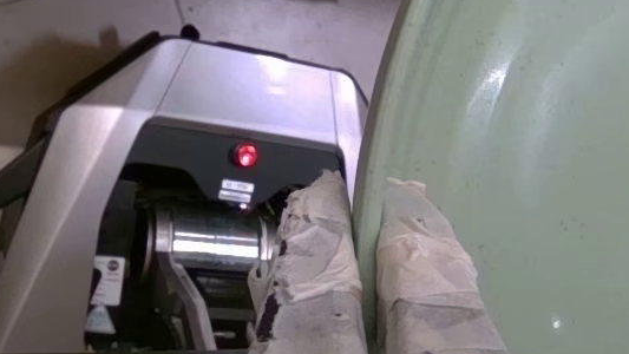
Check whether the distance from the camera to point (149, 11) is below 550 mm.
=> no
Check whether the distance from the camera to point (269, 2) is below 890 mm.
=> no
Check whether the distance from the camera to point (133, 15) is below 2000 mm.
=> yes
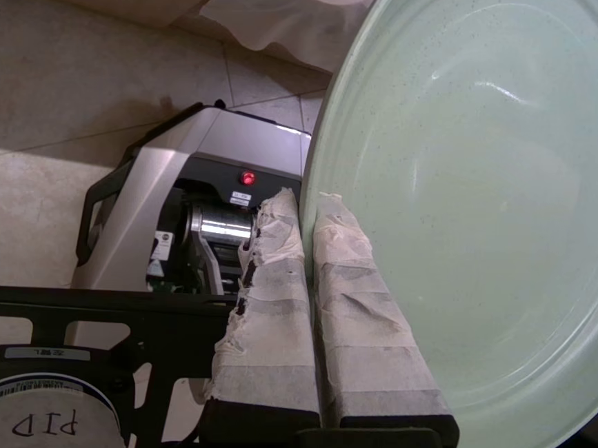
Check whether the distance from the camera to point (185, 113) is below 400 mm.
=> no
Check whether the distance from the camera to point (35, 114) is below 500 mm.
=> no
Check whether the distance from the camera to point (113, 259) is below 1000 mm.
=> yes
